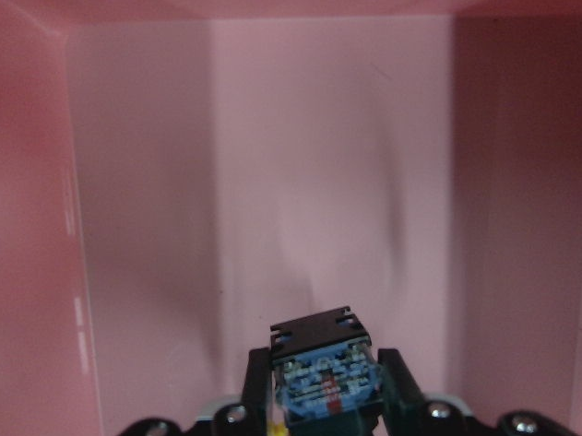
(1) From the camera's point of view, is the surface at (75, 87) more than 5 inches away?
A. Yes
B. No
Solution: A
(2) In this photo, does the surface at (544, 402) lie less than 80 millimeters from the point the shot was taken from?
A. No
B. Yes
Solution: A
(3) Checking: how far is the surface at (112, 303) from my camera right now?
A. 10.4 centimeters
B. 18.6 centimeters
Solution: B
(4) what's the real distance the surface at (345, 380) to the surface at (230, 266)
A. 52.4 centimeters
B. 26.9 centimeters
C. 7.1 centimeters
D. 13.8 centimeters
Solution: C
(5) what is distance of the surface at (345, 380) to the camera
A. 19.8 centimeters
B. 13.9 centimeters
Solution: B
